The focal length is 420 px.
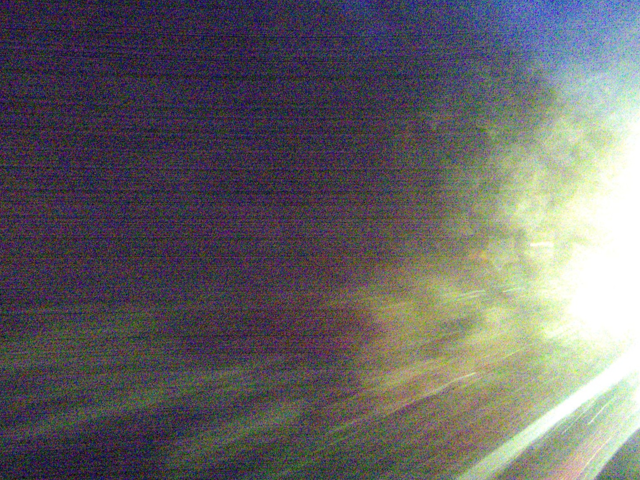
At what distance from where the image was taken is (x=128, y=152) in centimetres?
747

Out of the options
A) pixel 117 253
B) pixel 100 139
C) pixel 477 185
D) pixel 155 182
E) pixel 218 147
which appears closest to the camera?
pixel 117 253

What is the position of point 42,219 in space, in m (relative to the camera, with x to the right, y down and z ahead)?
(-3.07, -0.22, 4.50)

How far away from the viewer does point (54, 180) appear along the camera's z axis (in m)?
4.87

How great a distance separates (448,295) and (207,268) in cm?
384

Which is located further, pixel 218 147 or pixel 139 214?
pixel 218 147

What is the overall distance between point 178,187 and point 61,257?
2.51 metres

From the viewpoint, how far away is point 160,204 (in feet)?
19.8

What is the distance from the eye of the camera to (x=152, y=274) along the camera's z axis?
180 inches

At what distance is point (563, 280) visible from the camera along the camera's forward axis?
978 centimetres

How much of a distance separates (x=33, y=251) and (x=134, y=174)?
2.50 m

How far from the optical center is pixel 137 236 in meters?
5.09

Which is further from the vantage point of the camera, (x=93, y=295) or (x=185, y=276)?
(x=185, y=276)

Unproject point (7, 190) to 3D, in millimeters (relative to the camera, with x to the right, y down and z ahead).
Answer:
(-3613, -552, 4693)

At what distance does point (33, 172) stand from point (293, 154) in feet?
16.6

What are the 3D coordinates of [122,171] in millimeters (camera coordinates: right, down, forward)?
(-3234, -1079, 6707)

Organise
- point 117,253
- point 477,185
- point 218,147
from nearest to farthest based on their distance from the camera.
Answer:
point 117,253, point 218,147, point 477,185

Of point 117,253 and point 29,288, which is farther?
point 117,253

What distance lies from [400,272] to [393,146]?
14.0 feet

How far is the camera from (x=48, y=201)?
479 centimetres

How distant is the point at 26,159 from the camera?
5.54m

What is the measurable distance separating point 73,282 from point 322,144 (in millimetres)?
6213

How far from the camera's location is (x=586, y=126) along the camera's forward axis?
97.8 ft
